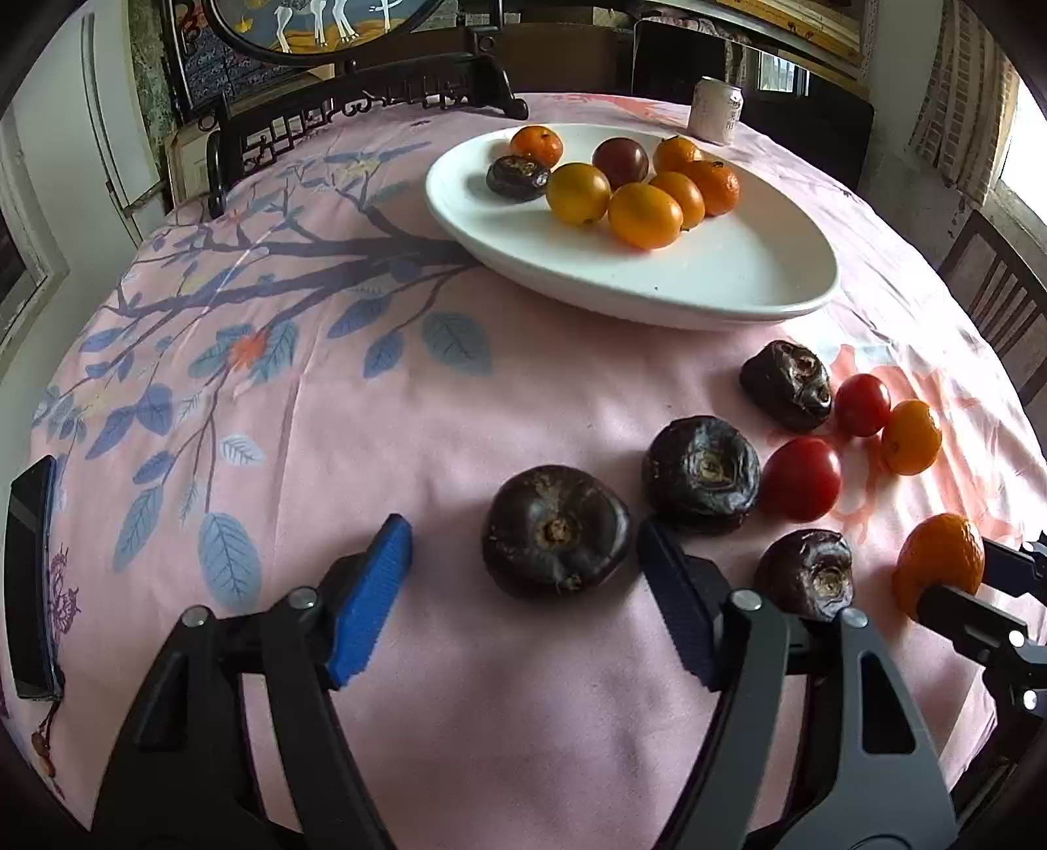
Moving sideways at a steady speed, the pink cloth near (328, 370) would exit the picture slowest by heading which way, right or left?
Right.
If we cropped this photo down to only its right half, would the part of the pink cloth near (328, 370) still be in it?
No.
